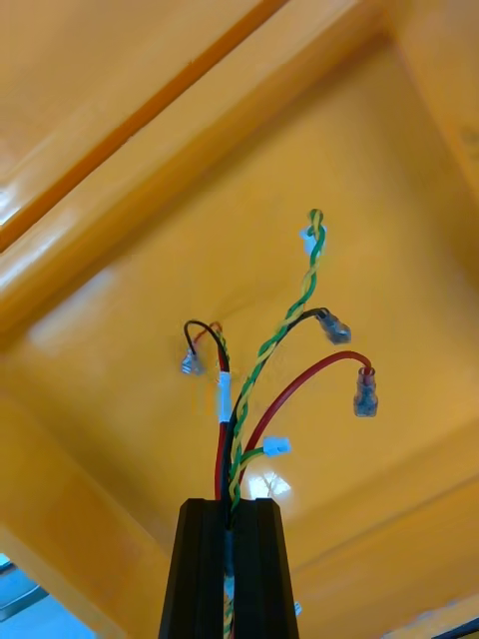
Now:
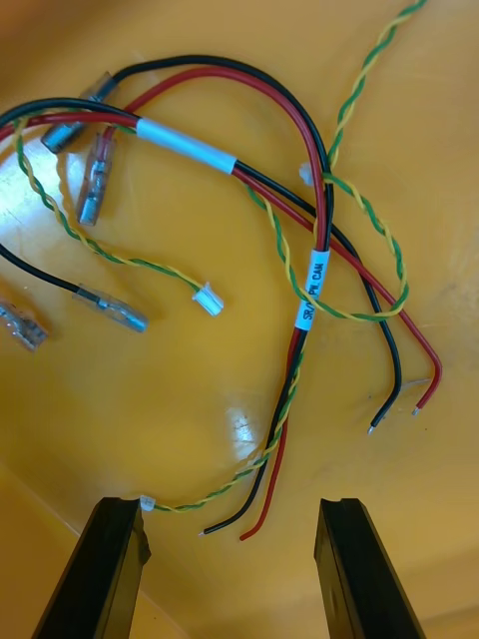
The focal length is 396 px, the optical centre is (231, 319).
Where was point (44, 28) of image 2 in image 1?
[98, 266]
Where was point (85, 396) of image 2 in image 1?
[120, 417]
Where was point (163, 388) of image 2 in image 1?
[158, 409]
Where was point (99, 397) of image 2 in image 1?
[127, 417]
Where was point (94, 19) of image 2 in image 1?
[117, 262]
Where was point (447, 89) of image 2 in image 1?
[257, 271]
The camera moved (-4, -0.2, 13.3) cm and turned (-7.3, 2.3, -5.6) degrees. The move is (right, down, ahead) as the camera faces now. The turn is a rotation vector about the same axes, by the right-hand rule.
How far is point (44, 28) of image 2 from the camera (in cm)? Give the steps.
In image 1: (98, 266)
Lens distortion: small
Without the rotation = (98, 266) rotated by (7.3, -2.3, 5.6) degrees = (85, 198)
Shift in y = 198 - 28 = 170 px
Pixels from centre = 198 - 319 = -121 px
Depth = (focal length · move down - pixels from centre · move ahead) / shift = (396 · (-0.2) - (-121) · 13.3) / 170 = (-79.2 - (-1609.3)) / 170 = 1530.1 / 170 = 9.0 cm
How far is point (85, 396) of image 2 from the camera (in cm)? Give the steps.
In image 1: (120, 417)
Lens distortion: small
Without the rotation = (120, 417) rotated by (7.3, -2.3, 5.6) degrees = (99, 354)
Shift in y = 354 - 396 = -42 px
Pixels from centre = 354 - 319 = 35 px
Depth = (focal length · move down - pixels from centre · move ahead) / shift = (396 · (-0.2) - 35 · 13.3) / (-42) = (-79.2 - 465.5) / (-42) = -544.7 / (-42) = 13.0 cm
